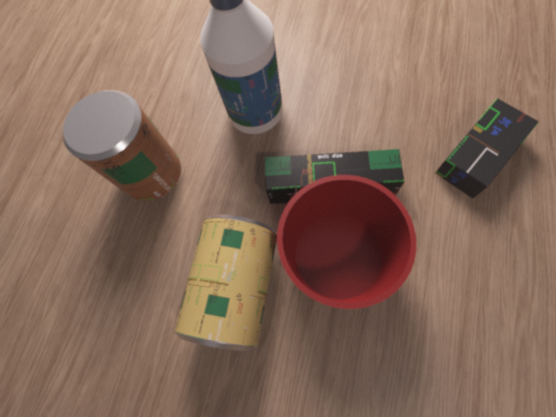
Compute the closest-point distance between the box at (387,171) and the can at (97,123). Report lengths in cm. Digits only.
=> 10.5
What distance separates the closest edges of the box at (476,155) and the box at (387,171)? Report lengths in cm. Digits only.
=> 4.6
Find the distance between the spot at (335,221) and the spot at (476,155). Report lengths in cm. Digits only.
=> 15.6
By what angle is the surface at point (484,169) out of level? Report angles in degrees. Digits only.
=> 0
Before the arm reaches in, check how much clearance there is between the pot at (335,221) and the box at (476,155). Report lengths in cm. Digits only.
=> 8.9
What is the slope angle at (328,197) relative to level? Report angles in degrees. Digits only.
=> 84
